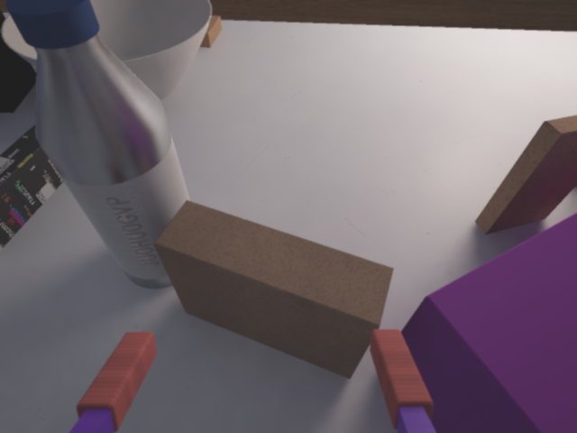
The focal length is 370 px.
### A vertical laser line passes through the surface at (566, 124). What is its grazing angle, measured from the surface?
About 90 deg

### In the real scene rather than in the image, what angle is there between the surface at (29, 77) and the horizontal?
About 90 deg

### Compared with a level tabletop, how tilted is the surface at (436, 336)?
About 90 deg

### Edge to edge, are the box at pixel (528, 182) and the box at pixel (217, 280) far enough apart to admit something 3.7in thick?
Yes

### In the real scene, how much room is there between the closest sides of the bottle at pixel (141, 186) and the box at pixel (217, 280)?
About 0.5in

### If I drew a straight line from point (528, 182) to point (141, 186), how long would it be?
About 10.2in

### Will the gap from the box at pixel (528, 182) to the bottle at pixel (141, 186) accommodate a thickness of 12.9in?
No

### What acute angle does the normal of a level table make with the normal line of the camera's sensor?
About 38 deg

